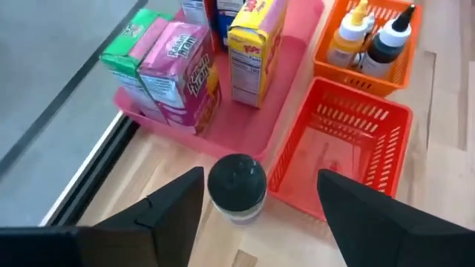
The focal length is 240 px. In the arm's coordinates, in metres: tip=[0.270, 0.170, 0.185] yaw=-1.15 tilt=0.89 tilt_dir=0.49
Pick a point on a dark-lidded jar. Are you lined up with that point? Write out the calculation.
Dark-lidded jar: at (237, 188)
Spot straight below the gripper: (264, 237)
Gap right in the image ≈ -0.019 m
Gap up in the image ≈ 0.019 m
Image right, in the arm's axes = (cos(yaw), sin(yaw)) = (cos(-1.15), sin(-1.15)) = (0.408, -0.913)
Image up, in the arm's axes = (-sin(yaw), cos(yaw)) = (0.913, 0.408)
Move = gap right × image right + gap up × image up = -0.019 × (0.408, -0.913) + 0.019 × (0.913, 0.408) = (0.010, 0.025) m
New position = tip + move = (0.270, 0.170) + (0.010, 0.025) = (0.280, 0.195) m
Length of the move = √(0.010² + 0.025²) = 0.027 m
Lined up (within 0.02 m)? 0.027 ≥ 0.02, so no
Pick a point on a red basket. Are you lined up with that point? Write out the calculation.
Red basket: at (338, 151)
Spot straight below the gripper: (264, 237)
Gap right in the image ≈ 0.098 m
Gap up in the image ≈ 0.097 m
Image right, in the arm's axes = (cos(yaw), sin(yaw)) = (cos(-1.15), sin(-1.15)) = (0.408, -0.913)
Image up, in the arm's axes = (-sin(yaw), cos(yaw)) = (0.913, 0.408)
Move = gap right × image right + gap up × image up = 0.098 × (0.408, -0.913) + 0.097 × (0.913, 0.408) = (0.129, -0.050) m
New position = tip + move = (0.270, 0.170) + (0.129, -0.050) = (0.399, 0.120) m
Length of the move = √(0.129² + (-0.050)²) = 0.138 m
Lined up (within 0.02 m)? 0.138 ≥ 0.02, so no
